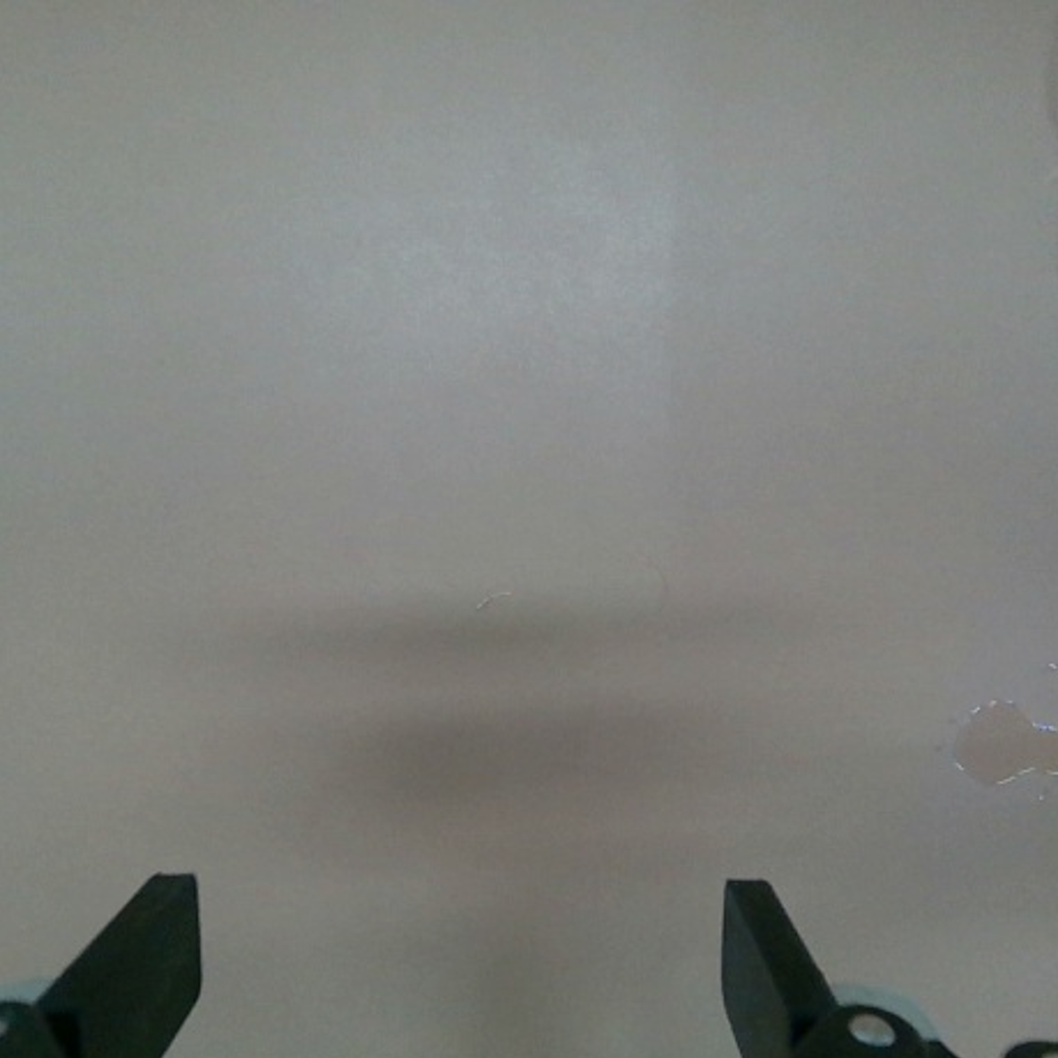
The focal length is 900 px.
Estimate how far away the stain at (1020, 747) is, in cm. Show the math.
Physical size ~ 4.6 cm
Opposite edges: (998, 782), (1035, 724)
Size in the image = sqrt((1035 - 998)**2 + (782 - 724)**2) = 69 px
Depth = focal length * physical size / size in the image = 900 * 4.6 / 69 = 60.0 cm
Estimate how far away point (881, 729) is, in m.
0.59
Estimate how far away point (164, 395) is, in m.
0.56
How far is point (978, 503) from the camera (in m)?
0.57
